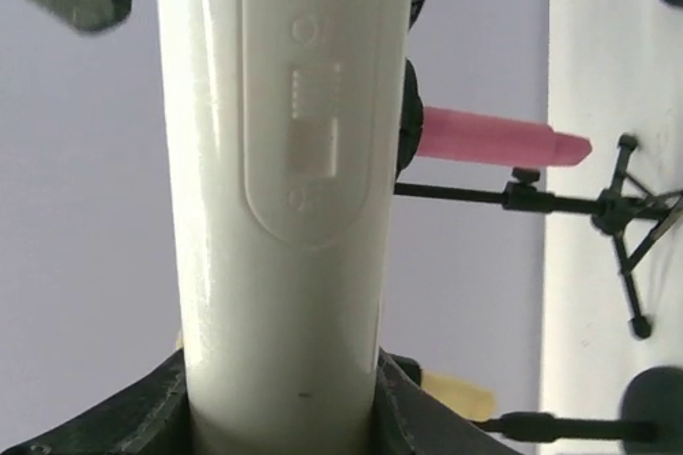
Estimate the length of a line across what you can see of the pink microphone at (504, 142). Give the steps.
Physical size ≈ 3.0 cm
Endpoints: (502, 163), (508, 119)
Apparent size = sqrt((508 - 502)^2 + (163 - 119)^2) = 44 px
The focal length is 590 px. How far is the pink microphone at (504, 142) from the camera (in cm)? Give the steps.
Depth = focal length * physical size / apparent size = 590 * 3.0 / 44 = 40.2 cm
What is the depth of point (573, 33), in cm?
69.2
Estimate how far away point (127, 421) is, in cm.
8.7
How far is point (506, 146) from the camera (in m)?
0.40
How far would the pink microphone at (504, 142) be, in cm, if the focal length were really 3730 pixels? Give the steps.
Depth = focal length * physical size / apparent size = 3730 * 3.0 / 44 = 254.3 cm
